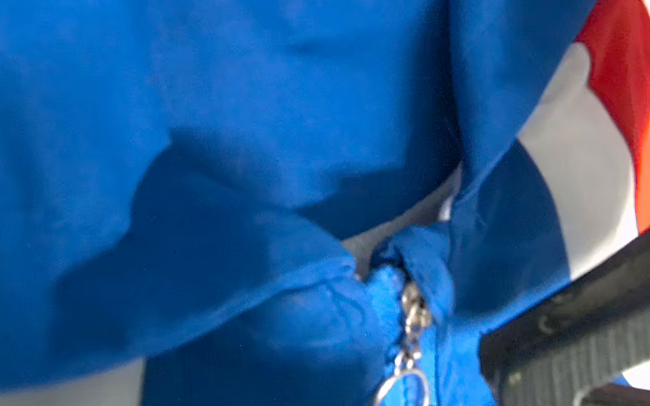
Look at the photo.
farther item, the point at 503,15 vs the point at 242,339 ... The point at 503,15
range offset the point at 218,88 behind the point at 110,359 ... 2.4 centimetres
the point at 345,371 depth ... 9.3 centimetres
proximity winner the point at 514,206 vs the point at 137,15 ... The point at 137,15
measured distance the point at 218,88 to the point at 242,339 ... 4.2 centimetres
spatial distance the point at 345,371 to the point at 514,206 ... 6.3 centimetres
